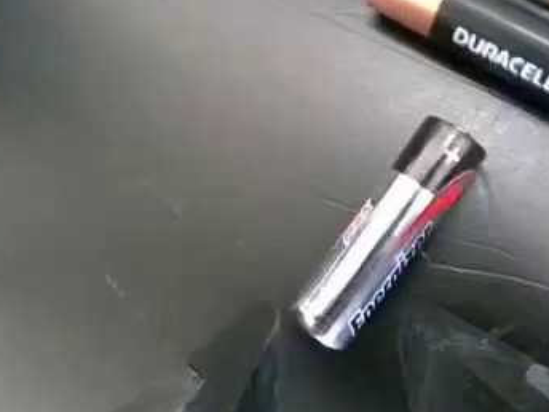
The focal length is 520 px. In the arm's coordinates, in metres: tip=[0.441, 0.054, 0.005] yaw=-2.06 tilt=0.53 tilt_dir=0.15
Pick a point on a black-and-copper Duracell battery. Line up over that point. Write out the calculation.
Black-and-copper Duracell battery: pixel (492, 23)
Where the gripper would land: (335, 321)
Gap right in the picture: about 0.031 m
Gap up in the picture: about 0.056 m
Picture right, in the arm's axes = (cos(yaw), sin(yaw)) = (cos(-2.06), sin(-2.06)) = (-0.470, -0.883)
Picture up, in the arm's axes = (-sin(yaw), cos(yaw)) = (0.883, -0.470)
Move = gap right * picture right + gap up * picture up = 0.031 * (-0.470, -0.883) + 0.056 * (0.883, -0.470) = (0.035, -0.054) m
Target = tip + move = (0.441, 0.054) + (0.035, -0.054) = (0.476, 0.000) m
Length of the move = sqrt(0.035^2 + (-0.054)^2) = 0.064 m
Lined up before the move (within 0.02 m)? 0.064 >= 0.02, so no
